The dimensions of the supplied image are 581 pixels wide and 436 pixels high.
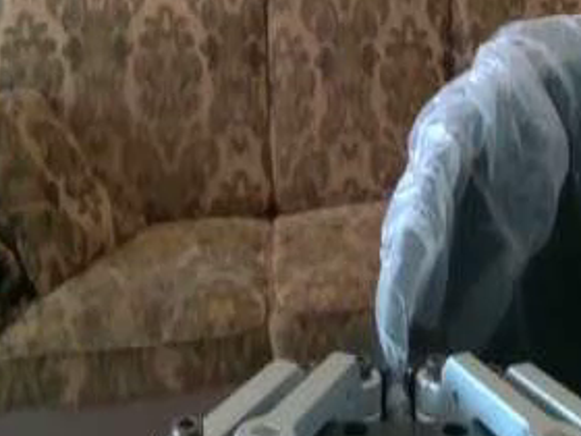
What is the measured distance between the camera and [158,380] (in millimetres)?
1319

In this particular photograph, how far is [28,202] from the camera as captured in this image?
1481 mm

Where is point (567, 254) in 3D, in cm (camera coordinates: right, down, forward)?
(11.5, 1.1, 27.3)

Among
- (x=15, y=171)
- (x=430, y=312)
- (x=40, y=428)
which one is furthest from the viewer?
(x=15, y=171)

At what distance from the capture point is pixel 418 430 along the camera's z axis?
0.593 feet

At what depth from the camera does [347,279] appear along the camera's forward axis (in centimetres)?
136.1

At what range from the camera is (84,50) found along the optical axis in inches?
73.44

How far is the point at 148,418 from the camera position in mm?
916

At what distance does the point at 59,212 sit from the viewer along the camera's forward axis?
59.96 inches

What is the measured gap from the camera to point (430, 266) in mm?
228

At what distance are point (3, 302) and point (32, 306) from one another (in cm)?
5.6

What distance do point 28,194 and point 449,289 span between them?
1.372m

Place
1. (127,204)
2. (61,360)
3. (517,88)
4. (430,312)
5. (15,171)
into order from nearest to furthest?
1. (430,312)
2. (517,88)
3. (61,360)
4. (15,171)
5. (127,204)

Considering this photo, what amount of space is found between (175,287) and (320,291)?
0.297 m

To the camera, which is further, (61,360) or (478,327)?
(61,360)

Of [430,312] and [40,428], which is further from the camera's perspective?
[40,428]

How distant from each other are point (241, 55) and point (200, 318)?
2.400 ft

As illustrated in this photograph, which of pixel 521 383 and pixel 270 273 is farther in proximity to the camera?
pixel 270 273

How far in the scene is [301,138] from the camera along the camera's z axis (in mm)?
1885

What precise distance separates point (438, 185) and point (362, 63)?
5.514 feet

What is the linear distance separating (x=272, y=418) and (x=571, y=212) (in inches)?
6.26

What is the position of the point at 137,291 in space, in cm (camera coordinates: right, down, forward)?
(-30.0, 10.5, 140.0)

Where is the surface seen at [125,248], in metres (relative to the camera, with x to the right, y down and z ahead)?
(-0.387, 0.048, 1.662)
